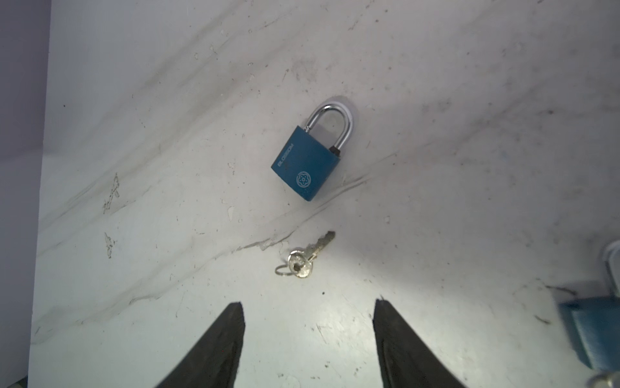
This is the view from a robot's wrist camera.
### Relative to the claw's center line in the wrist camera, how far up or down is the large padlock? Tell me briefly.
Around 0.035 m up, I think.

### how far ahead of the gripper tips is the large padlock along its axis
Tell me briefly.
0.076 m from the fingertips.

